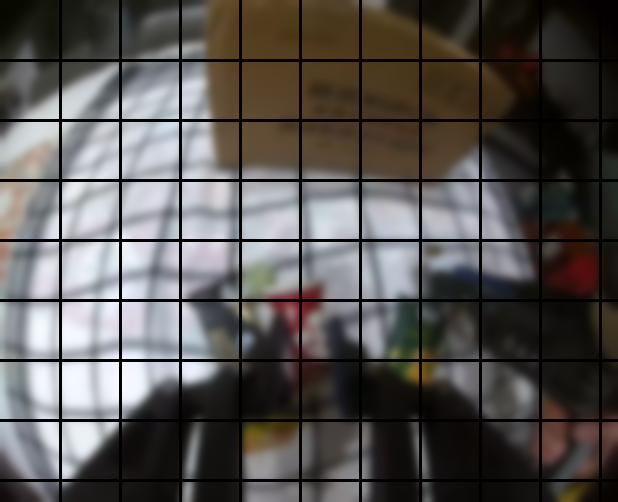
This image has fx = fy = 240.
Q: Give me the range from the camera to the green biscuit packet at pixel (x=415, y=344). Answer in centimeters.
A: 15.7cm
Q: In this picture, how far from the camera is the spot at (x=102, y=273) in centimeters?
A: 14.2cm
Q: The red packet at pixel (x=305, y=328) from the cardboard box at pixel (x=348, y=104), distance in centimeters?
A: 14.6cm
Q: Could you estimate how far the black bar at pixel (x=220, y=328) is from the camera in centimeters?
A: 14.0cm
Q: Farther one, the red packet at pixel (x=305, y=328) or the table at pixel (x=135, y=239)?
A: The table
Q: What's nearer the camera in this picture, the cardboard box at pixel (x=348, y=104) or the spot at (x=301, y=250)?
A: The cardboard box at pixel (x=348, y=104)
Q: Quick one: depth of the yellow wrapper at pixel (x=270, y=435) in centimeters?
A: 11.3cm
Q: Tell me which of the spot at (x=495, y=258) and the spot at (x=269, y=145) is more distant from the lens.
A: The spot at (x=495, y=258)
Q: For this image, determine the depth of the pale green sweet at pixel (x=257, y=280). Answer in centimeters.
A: 15.1cm
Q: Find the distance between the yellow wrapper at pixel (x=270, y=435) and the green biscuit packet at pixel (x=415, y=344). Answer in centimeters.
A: 11.9cm
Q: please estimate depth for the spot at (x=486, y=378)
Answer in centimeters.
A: 16.5cm
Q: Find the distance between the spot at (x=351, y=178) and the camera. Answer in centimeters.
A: 21.5cm
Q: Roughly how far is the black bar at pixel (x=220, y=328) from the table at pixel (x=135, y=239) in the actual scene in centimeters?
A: 10.6cm
